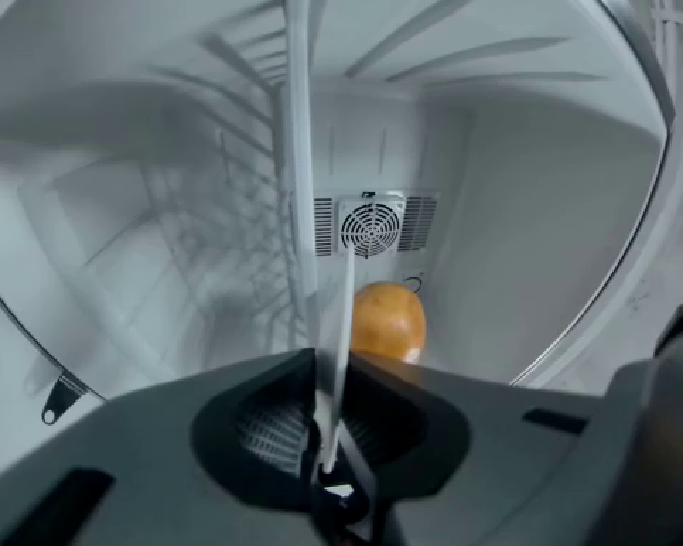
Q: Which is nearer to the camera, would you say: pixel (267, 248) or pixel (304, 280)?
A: Pixel (304, 280)
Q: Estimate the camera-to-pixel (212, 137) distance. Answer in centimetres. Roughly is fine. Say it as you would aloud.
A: Eighteen centimetres
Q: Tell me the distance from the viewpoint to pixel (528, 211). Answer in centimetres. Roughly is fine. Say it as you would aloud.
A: Eighteen centimetres
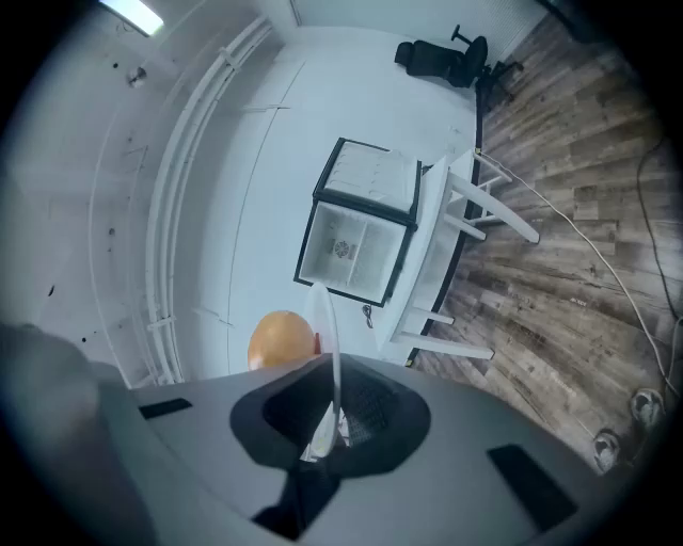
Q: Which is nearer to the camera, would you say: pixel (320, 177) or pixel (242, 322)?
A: Pixel (320, 177)
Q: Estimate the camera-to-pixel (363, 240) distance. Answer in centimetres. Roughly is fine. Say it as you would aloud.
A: Ninety-one centimetres
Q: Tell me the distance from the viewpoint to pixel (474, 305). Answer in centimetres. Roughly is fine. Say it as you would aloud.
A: Ninety-seven centimetres
